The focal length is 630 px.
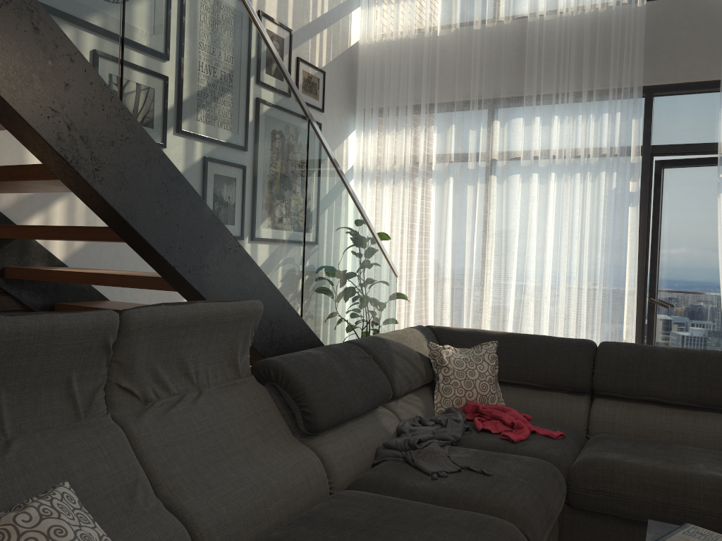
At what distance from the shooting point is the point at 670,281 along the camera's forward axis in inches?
188

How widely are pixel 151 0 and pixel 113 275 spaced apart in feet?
3.44

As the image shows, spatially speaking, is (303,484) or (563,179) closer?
(303,484)

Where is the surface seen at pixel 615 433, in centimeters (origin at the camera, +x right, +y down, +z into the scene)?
(119, 76, 291)

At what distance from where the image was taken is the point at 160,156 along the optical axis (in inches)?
77.0

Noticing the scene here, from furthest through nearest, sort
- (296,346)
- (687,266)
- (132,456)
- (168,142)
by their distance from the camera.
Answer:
1. (687,266)
2. (296,346)
3. (168,142)
4. (132,456)

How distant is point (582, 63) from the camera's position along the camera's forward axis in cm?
475

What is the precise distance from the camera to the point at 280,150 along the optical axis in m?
2.61

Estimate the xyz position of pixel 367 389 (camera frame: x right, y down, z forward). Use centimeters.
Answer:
(3, 48, 252)

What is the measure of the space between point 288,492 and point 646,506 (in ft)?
4.30

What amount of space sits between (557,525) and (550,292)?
2611mm

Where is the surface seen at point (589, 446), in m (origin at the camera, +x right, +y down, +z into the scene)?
(0.96, 0.74, 2.62)

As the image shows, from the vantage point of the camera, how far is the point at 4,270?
2761 mm

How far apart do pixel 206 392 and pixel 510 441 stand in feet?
4.28

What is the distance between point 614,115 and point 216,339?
3.66 metres

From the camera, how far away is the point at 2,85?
1496 mm

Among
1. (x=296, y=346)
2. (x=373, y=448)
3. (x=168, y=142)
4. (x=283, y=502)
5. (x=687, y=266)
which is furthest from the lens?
(x=687, y=266)

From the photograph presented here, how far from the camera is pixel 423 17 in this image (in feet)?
17.5

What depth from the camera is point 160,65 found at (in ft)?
6.55

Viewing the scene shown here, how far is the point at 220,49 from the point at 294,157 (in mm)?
591

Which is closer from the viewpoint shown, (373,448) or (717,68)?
(373,448)

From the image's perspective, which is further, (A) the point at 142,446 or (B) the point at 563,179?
(B) the point at 563,179

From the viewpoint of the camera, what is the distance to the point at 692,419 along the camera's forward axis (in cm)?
282
